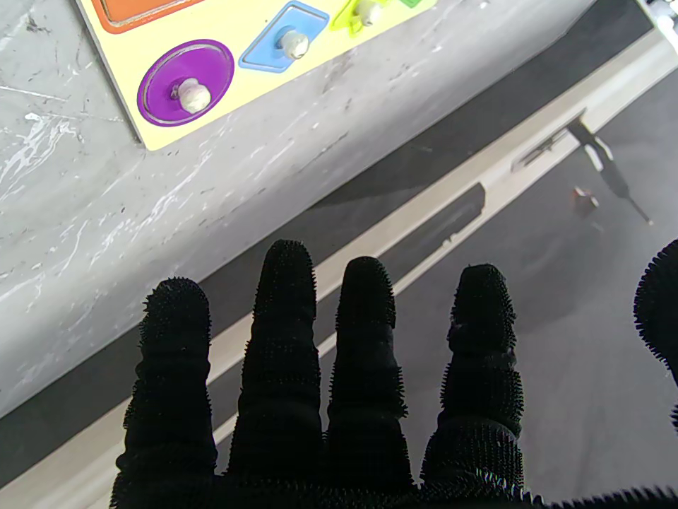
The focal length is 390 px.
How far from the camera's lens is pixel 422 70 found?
1.289 ft

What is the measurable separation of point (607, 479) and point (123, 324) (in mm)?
719

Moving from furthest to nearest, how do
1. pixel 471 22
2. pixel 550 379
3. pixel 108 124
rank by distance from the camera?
1. pixel 550 379
2. pixel 471 22
3. pixel 108 124

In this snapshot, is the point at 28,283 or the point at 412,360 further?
the point at 412,360

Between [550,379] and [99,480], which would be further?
[550,379]

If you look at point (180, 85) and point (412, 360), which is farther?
point (412, 360)

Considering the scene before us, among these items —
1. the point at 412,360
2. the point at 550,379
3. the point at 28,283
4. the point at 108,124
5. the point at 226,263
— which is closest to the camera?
the point at 108,124

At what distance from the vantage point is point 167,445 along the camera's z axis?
8.8cm

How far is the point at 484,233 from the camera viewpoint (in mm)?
615

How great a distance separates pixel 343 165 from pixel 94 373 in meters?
0.367

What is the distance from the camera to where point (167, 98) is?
18.1 centimetres

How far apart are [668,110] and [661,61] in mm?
128

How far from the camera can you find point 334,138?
0.384 metres

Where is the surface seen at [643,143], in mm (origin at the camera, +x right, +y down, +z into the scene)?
(624, -227, 759)

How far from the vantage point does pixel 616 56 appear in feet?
2.605

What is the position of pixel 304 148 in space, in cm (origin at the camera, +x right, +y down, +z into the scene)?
(-3.1, -9.6, 35.5)

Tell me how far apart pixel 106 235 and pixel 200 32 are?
0.149 meters

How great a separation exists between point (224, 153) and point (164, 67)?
102 mm

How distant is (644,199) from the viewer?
72.5 cm

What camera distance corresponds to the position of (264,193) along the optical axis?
38.3cm

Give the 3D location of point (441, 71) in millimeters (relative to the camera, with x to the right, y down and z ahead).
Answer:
(119, -211, 441)

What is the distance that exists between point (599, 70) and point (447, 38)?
0.619 meters

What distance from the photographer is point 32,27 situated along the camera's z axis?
12.3 centimetres
